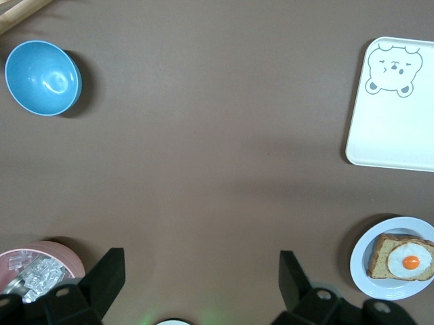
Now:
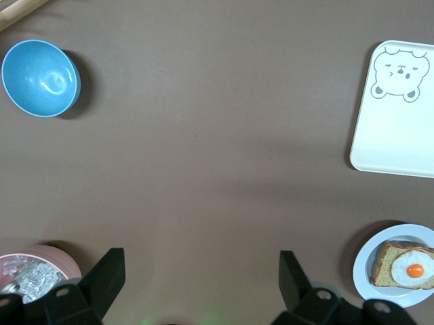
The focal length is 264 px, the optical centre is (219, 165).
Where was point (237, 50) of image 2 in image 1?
[234, 48]
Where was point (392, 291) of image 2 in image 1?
[388, 283]
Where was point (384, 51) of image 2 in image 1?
[378, 47]
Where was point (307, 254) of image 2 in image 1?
[305, 248]
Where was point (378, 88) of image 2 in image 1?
[372, 84]
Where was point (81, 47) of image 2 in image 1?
[81, 47]
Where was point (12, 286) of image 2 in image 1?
[17, 281]
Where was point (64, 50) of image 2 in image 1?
[65, 50]
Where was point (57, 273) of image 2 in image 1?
[61, 268]
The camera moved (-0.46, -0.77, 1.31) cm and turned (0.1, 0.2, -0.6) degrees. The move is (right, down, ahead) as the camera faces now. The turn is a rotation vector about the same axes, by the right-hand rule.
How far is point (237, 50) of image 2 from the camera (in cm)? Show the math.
In image 1: (234, 48)
Lens distortion: small
With the camera's turn undone = (234, 48) rotated by (-0.1, -0.2, 0.6) degrees = (234, 49)
Parallax in x = 234 - 237 = -3 px, too small to triangulate
Estimated depth ≈ 51.9 cm
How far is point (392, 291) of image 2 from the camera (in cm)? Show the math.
In image 1: (388, 283)
Lens distortion: small
With the camera's turn undone = (388, 283) rotated by (-0.1, -0.2, 0.6) degrees = (386, 285)
Parallax in x = 386 - 392 = -6 px, too small to triangulate
Estimated depth ≈ 62.2 cm
